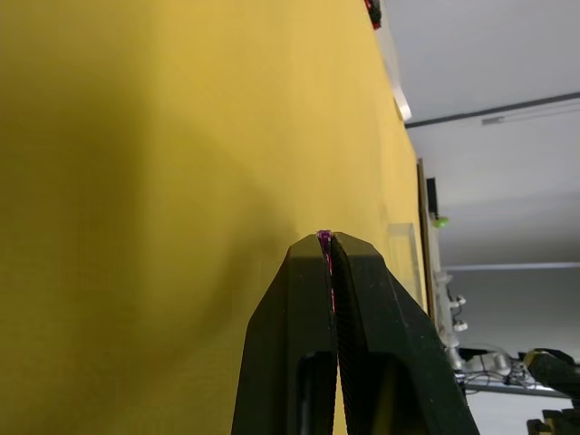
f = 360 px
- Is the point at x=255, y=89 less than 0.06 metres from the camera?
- no
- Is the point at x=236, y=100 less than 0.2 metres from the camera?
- yes
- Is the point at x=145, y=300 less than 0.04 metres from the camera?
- no
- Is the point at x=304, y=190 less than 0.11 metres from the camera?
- no
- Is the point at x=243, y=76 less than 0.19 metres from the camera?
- yes
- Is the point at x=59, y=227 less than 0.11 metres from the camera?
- yes
